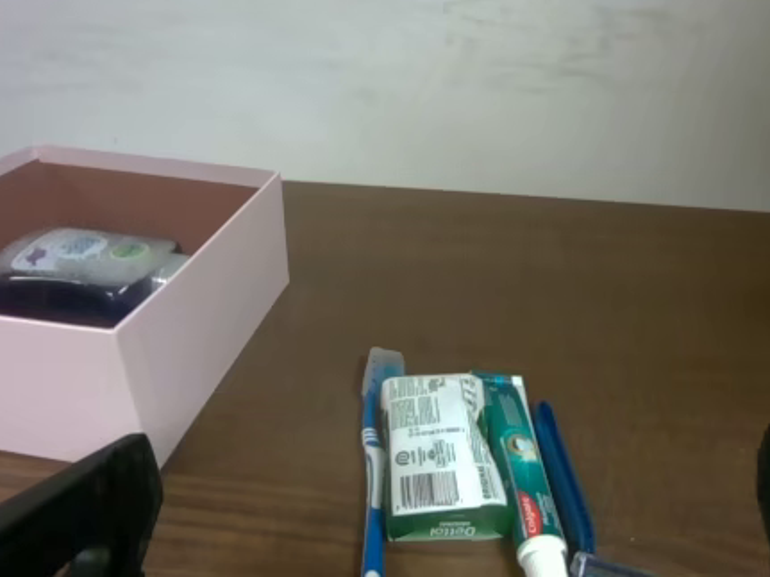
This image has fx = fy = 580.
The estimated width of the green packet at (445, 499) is 4.9 cm.
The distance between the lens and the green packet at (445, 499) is 25.3 cm.
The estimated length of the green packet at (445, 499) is 8.3 cm.
